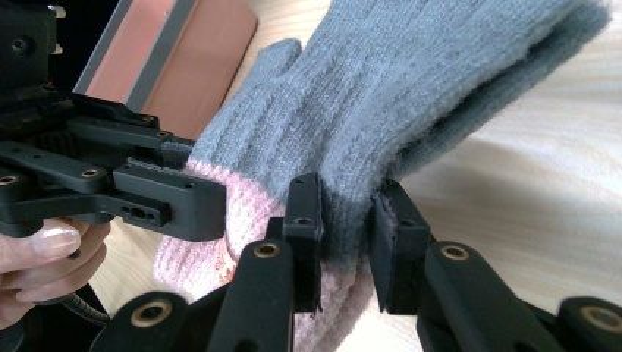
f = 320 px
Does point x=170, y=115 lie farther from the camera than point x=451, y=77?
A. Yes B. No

A

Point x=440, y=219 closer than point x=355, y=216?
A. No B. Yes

A

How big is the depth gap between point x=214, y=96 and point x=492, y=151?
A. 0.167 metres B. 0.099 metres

A

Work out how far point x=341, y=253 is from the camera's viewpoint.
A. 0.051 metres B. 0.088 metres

B

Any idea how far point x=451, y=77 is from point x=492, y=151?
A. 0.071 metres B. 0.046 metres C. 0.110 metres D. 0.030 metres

C

